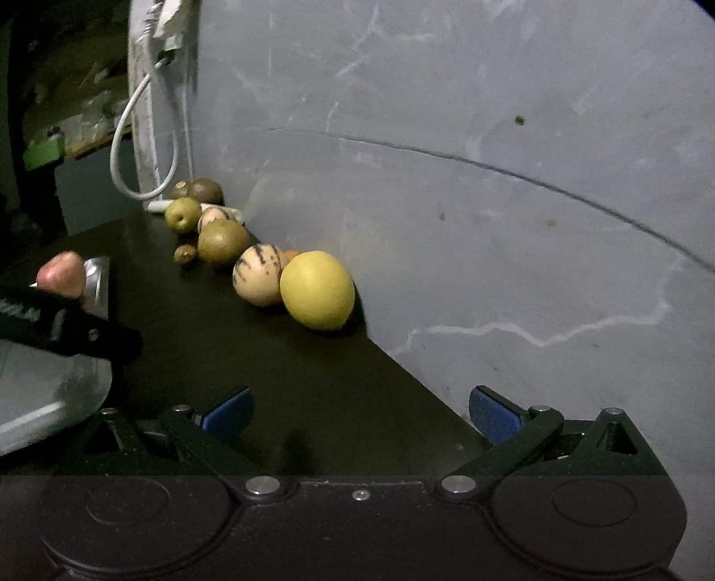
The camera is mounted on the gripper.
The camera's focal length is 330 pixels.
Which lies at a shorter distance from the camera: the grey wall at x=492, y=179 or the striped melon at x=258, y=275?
Looks like the grey wall.
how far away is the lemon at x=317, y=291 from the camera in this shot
It's roughly 8.5 in from the lens.
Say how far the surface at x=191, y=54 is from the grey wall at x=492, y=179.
About 29.6 in.
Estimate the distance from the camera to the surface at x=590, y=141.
It's 3.6 in away.
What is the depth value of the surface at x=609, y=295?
I'd say 4.1 in.
